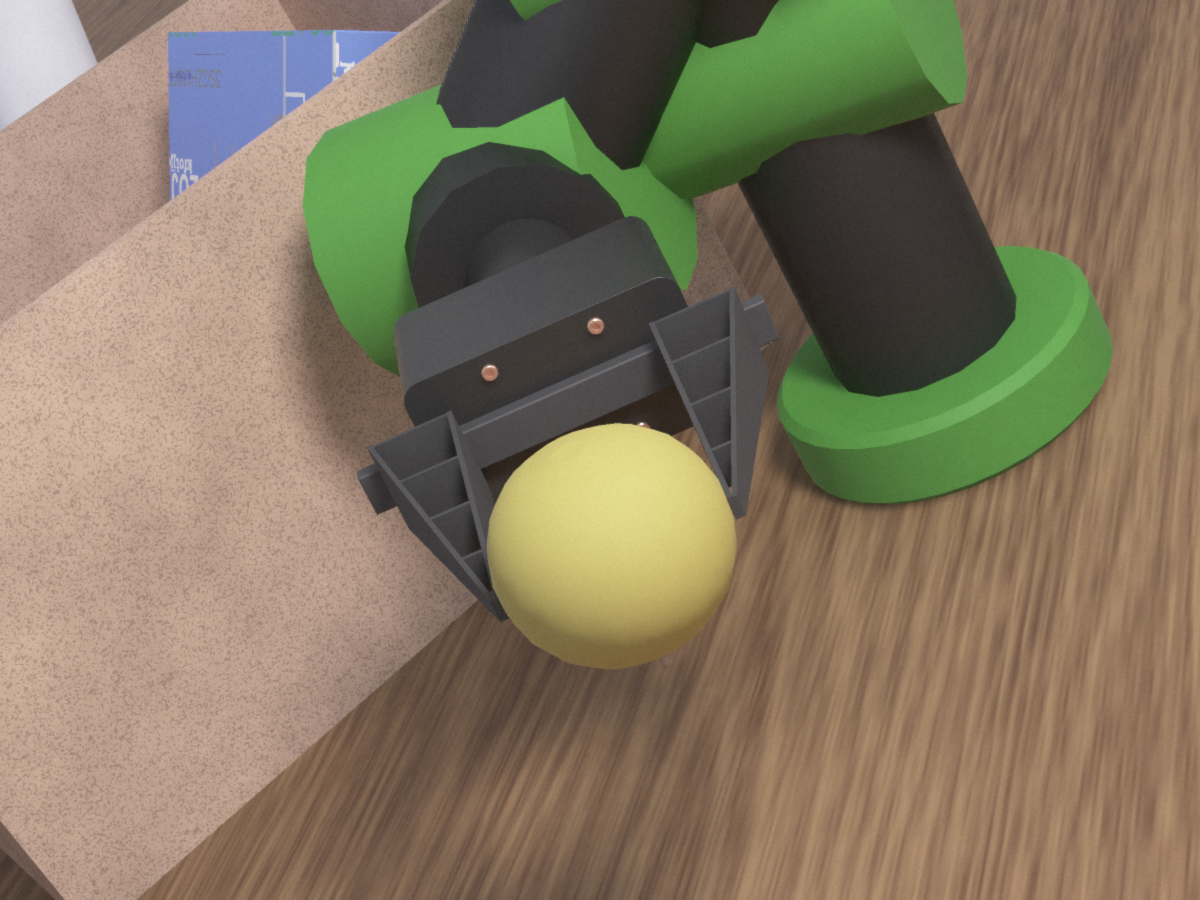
Figure out whether the point at (x=423, y=4) or the point at (x=984, y=342) is nearer the camera. Answer: point at (x=984, y=342)
Guess how far the point at (x=726, y=525) is from the lens. (Unit: cm) Leave out the unit. Answer: 53.3
In this picture, how far from the camera is the point at (x=157, y=260)? (Unit: cm) Leave out the unit. Answer: 82.9
Which one is less deep in the scene, the point at (x=929, y=493) or the point at (x=1046, y=236)? Answer: point at (x=929, y=493)
Would you say the point at (x=97, y=564) lies more than 60cm from where the camera is? Answer: yes
